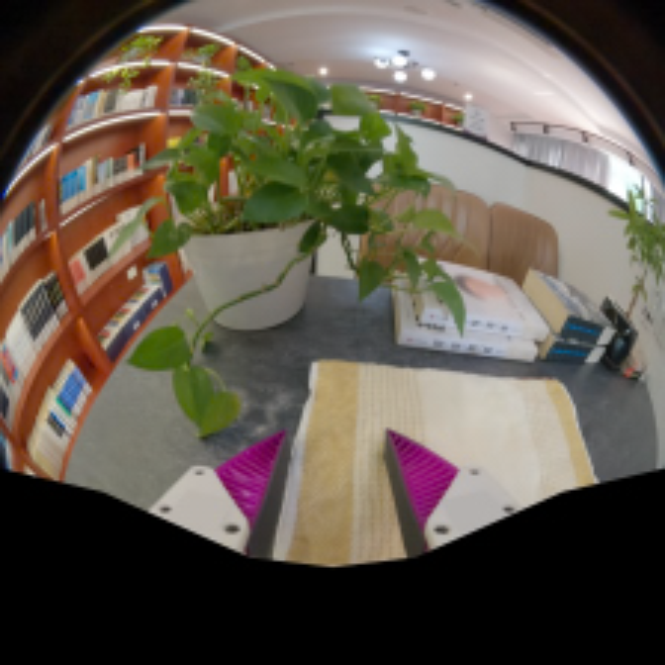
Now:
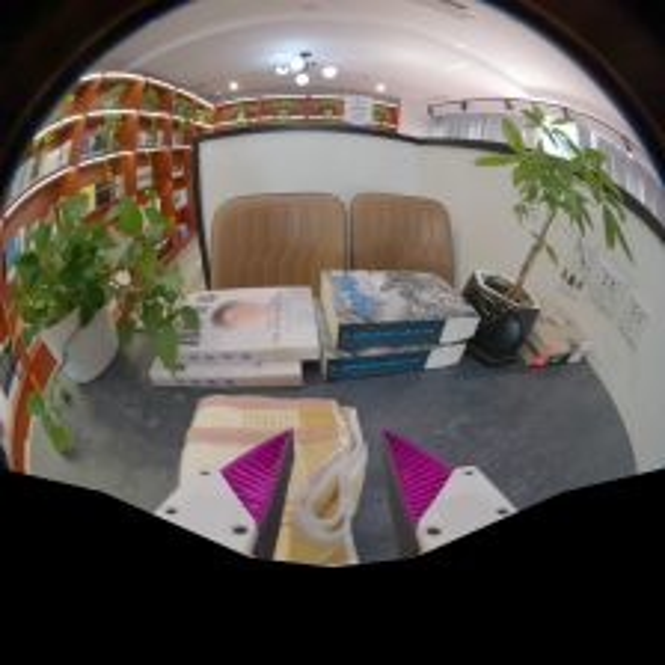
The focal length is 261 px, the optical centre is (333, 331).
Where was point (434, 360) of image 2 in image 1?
[591, 356]
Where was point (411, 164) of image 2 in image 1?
[518, 182]
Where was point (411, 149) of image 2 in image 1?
[520, 168]
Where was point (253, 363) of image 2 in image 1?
[506, 336]
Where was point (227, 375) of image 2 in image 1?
[486, 343]
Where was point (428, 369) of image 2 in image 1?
[585, 364]
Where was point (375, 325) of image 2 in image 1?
[582, 321]
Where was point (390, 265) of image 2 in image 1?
[511, 274]
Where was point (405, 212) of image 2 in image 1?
[527, 228]
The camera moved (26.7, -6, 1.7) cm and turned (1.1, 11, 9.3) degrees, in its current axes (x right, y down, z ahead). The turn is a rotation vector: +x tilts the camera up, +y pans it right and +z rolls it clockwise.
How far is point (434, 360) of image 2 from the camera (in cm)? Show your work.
Match in image 1: (591, 356)
Lens distortion: too large to triangulate
Estimated depth ≈ 34.9 cm
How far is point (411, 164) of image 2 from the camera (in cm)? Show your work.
Match in image 1: (518, 182)
Lens distortion: too large to triangulate
Estimated depth ≈ 112.6 cm
